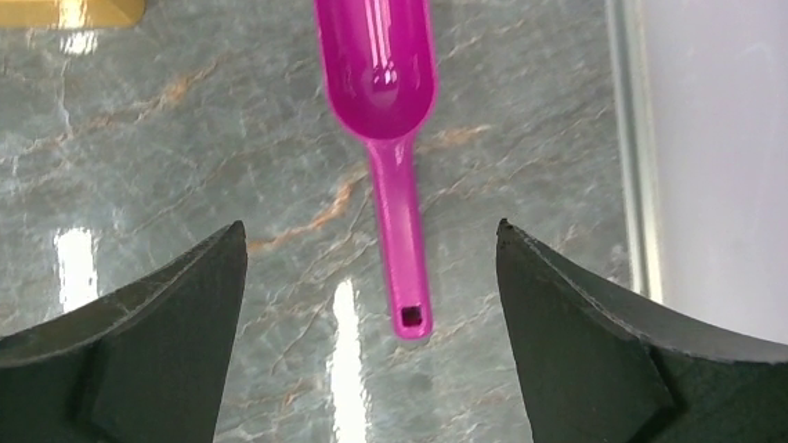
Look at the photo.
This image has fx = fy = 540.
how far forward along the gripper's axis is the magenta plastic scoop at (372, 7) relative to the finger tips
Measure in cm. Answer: The magenta plastic scoop at (372, 7) is 16.7 cm ahead.
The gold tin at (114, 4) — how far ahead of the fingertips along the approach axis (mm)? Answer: It's 159 mm.
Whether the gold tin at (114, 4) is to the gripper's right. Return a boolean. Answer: false
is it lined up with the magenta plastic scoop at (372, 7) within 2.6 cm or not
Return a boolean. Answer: false
